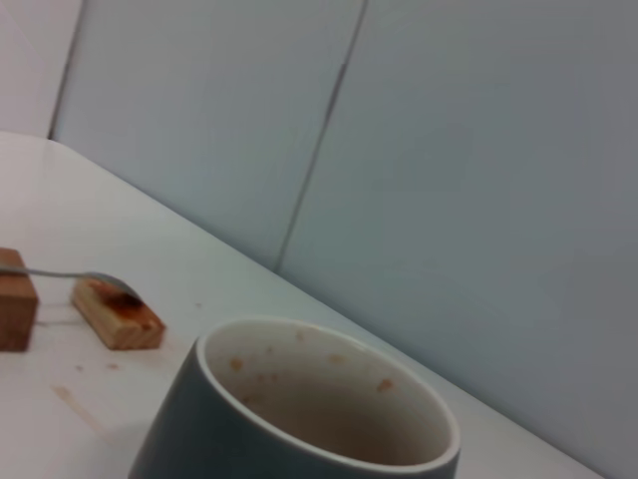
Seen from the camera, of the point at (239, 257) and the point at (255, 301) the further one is the point at (239, 257).
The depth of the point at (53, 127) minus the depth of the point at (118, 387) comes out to 486 mm.
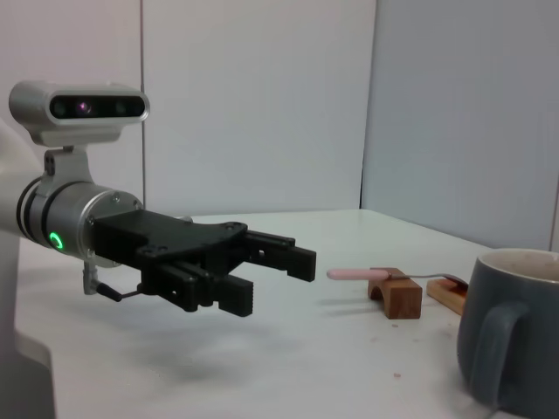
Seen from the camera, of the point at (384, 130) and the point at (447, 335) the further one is the point at (384, 130).
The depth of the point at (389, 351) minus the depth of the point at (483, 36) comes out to -339 mm.
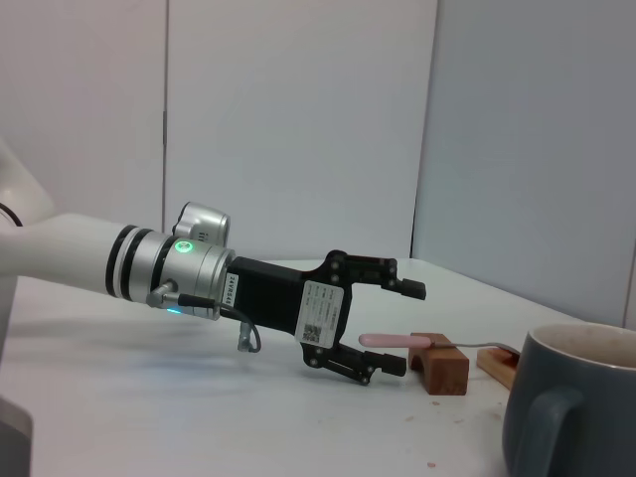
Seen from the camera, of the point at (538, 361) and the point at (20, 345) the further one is the point at (20, 345).
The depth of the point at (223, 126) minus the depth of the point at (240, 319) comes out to 384 mm.
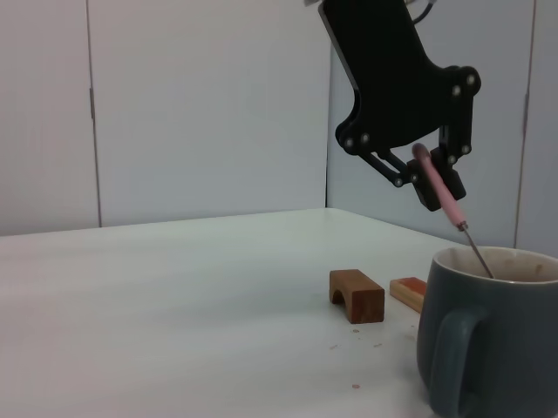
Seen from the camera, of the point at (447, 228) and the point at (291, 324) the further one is the point at (447, 228).
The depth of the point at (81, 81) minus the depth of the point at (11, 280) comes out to 210 mm.
